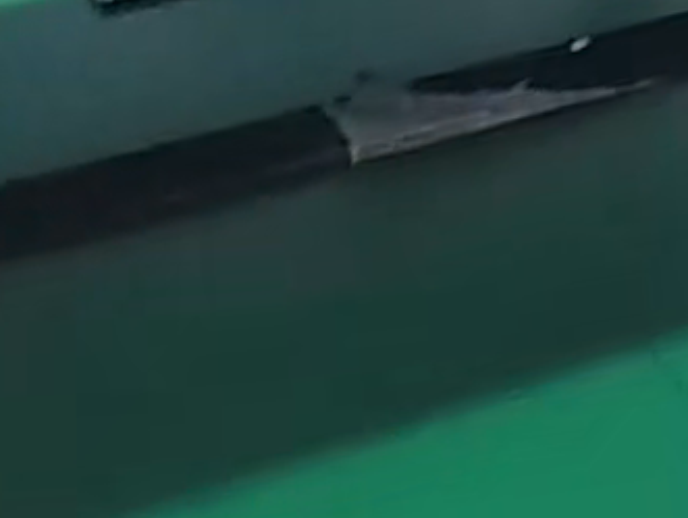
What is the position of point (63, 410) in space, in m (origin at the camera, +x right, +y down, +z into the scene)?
(-0.121, 0.066, 0.594)

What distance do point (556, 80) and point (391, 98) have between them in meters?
0.09

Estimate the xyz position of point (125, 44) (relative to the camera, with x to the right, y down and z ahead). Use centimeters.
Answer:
(-12.4, -12.2, 77.6)

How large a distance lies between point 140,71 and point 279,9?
0.302 ft

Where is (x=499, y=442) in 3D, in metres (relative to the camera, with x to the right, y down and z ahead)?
(0.059, 0.069, 0.526)

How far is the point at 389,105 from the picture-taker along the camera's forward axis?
67.1cm

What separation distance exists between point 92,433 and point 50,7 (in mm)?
277

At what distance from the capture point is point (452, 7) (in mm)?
874

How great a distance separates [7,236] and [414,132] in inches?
7.84

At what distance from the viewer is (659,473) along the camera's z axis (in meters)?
0.52

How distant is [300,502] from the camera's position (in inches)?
19.49

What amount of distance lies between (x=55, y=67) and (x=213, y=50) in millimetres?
93

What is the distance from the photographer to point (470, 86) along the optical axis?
0.69 m

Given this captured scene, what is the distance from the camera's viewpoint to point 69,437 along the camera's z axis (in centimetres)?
58.8

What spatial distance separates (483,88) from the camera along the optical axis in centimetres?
68.7

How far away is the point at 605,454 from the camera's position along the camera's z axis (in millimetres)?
528

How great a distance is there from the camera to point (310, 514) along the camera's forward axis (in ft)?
1.62
